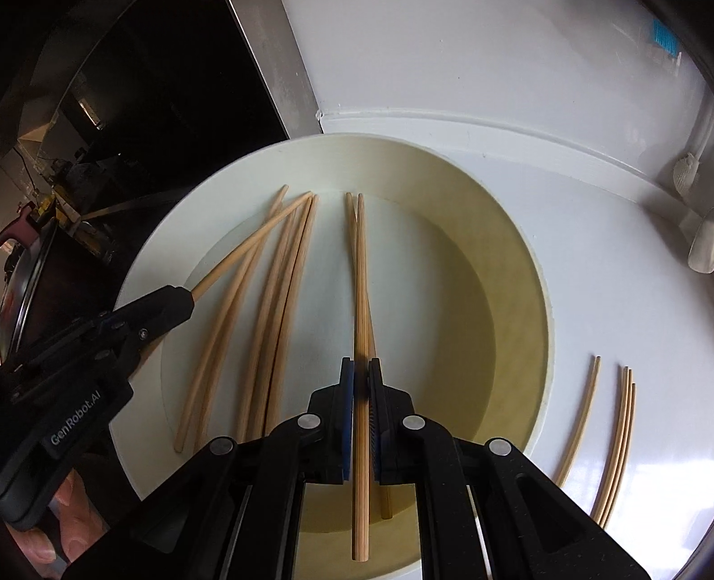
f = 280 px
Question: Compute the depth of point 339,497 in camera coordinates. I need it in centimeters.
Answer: 12.4 centimeters.

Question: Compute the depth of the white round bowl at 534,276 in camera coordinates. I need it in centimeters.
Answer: 11.0 centimeters.

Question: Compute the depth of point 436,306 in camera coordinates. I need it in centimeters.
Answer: 17.0 centimeters.

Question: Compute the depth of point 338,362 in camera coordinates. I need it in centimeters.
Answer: 16.4 centimeters.

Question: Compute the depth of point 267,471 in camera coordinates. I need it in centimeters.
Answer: 5.3 centimeters.

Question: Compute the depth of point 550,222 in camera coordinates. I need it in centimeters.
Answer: 21.0 centimeters.

